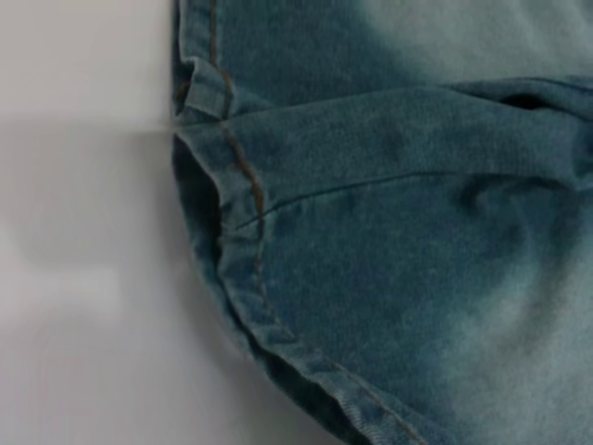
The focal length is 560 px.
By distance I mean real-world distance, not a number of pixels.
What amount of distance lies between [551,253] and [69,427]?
0.655ft

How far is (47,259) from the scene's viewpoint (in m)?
0.195

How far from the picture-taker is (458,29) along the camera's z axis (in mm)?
284

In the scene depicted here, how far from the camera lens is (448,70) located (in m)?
0.273

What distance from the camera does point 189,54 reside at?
234mm

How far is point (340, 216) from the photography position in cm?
22.1

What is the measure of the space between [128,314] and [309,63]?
13.2 cm

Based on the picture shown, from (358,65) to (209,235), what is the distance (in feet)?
0.354

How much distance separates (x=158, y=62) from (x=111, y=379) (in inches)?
4.94

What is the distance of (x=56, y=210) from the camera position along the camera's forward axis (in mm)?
201

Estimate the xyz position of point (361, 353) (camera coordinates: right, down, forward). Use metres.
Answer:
(0.027, 0.048, 0.210)

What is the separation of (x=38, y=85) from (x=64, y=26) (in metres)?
0.028

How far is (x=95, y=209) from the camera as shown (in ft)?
0.675

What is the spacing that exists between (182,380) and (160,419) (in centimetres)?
1.4

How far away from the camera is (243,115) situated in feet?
0.728

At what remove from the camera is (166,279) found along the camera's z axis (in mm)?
207

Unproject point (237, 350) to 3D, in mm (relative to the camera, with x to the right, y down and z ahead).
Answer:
(-19, 46, 207)

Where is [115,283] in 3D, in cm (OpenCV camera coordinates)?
(-6.2, 2.1, 20.0)
